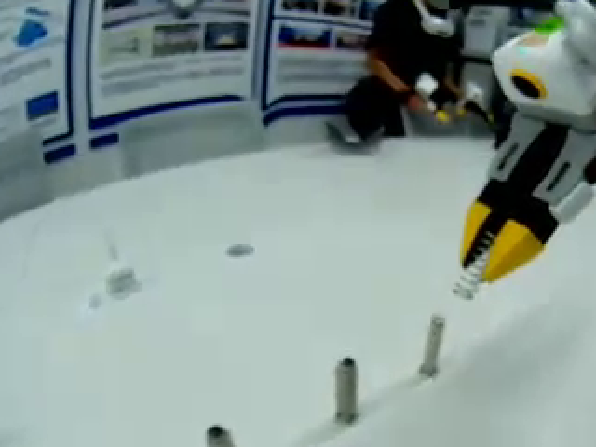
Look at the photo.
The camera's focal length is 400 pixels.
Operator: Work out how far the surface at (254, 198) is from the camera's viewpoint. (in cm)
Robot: 75.6 centimetres.
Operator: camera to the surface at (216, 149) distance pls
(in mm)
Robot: About 1121 millimetres from the camera.
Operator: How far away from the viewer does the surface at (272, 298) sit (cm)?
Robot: It's roughly 43.1 centimetres from the lens.
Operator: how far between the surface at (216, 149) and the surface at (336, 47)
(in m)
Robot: About 1.655 metres.
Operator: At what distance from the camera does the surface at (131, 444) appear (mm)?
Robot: 254 millimetres.
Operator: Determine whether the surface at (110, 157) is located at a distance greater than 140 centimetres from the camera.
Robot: yes
